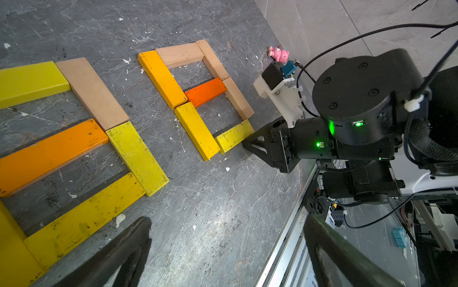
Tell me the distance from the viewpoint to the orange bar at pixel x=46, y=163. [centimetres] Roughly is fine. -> roughly 15 centimetres
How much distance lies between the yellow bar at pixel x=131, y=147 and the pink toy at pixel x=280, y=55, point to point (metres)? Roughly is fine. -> roughly 0.47 metres
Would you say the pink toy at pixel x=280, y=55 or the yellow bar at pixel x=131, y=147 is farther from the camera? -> the pink toy
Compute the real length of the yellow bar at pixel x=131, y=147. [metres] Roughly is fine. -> roughly 0.09 metres
